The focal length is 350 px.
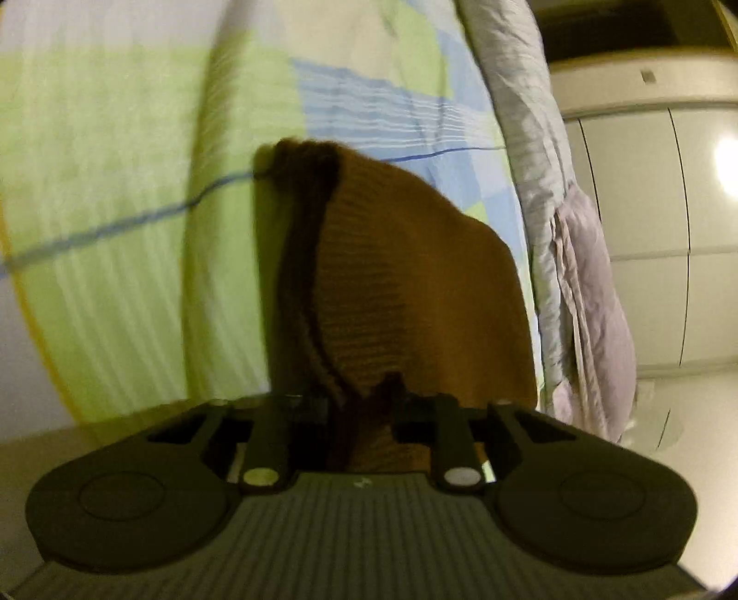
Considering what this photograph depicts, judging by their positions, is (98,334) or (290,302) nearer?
(98,334)

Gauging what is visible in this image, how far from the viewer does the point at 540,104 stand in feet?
1.84

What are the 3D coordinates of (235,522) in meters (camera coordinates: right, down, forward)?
(-0.022, 0.038, 0.047)

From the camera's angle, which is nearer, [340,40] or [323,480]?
[323,480]

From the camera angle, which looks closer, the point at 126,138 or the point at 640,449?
the point at 126,138

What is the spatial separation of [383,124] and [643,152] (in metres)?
2.05

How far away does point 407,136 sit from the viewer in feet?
0.95

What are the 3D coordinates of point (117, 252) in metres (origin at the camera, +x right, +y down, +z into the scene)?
(-0.086, -0.016, 0.098)

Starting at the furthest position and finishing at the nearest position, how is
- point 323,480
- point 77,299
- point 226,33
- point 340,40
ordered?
point 340,40, point 226,33, point 77,299, point 323,480

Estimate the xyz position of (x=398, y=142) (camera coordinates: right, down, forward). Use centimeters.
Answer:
(3.1, -13.2, 27.5)

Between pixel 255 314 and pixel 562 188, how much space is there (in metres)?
0.77

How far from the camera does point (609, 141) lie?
1.45 meters

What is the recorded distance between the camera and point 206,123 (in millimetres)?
125

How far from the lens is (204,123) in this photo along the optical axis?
12.4 centimetres

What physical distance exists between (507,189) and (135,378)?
625mm

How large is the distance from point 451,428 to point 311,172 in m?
0.12

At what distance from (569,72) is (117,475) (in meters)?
2.26

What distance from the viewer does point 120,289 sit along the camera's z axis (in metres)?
0.10

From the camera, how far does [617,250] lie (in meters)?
1.69

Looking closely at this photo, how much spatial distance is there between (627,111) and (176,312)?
7.313 ft

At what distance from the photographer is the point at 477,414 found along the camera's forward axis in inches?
3.73

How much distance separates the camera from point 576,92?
1437 mm

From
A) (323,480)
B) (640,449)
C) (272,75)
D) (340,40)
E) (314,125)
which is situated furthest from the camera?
(640,449)
